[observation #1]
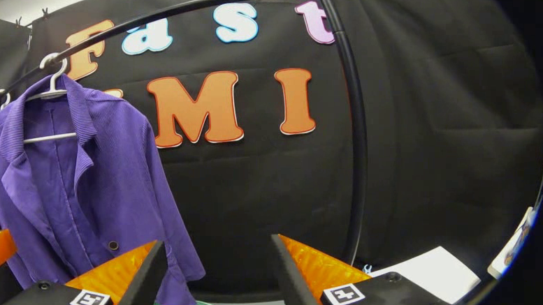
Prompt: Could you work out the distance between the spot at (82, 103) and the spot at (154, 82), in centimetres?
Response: 58.7

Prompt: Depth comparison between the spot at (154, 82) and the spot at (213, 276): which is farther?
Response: spot at (213, 276)

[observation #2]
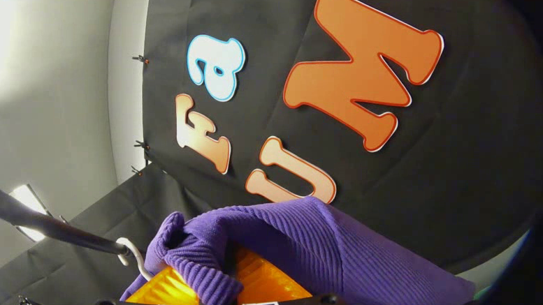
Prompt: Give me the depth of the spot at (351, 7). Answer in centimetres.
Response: 41.4

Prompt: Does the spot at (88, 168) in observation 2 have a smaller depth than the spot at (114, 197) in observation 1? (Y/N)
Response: N

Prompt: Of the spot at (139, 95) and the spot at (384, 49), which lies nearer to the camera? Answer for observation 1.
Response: spot at (139, 95)

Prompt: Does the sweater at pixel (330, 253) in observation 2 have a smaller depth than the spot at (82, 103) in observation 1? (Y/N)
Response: Y

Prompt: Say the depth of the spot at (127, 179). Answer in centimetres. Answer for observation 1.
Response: 38.0

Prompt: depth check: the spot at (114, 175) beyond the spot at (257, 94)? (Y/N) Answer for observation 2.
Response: Y

